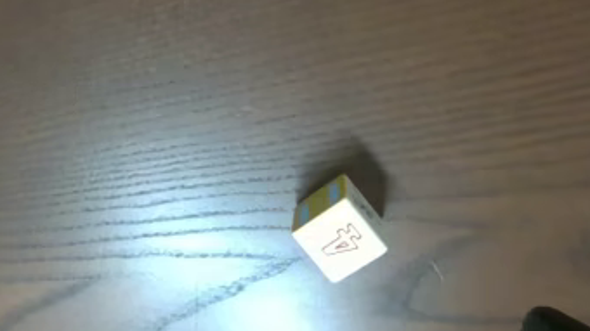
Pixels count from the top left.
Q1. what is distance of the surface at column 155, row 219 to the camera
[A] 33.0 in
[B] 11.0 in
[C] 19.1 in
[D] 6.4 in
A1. B

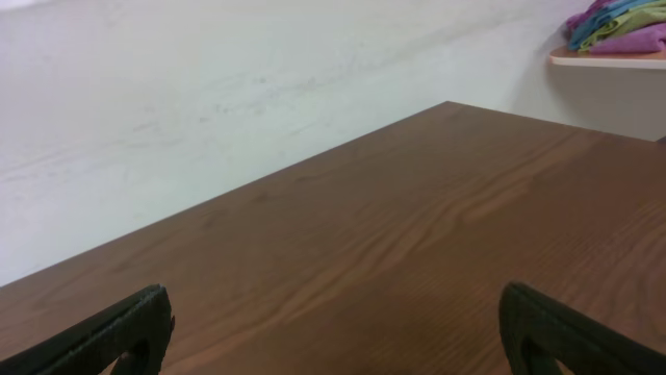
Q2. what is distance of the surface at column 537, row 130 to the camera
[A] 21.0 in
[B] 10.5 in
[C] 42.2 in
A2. A

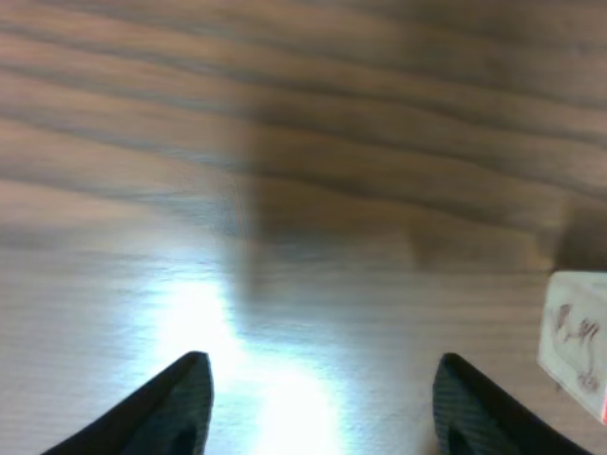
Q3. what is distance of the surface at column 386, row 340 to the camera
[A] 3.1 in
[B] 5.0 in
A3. B

